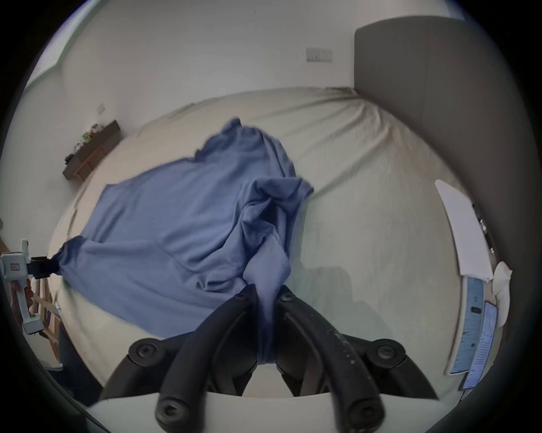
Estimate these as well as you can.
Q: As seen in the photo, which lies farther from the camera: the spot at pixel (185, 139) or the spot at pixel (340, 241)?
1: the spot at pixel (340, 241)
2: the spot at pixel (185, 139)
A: 2
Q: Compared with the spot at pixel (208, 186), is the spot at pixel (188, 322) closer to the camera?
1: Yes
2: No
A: 1
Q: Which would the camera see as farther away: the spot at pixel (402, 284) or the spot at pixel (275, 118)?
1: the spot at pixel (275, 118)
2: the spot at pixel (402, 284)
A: 1
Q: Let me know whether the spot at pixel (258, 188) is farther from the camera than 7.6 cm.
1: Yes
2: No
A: 1
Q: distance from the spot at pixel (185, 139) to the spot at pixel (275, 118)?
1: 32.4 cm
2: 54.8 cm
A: 1
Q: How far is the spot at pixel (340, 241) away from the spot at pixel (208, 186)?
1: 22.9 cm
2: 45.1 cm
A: 1
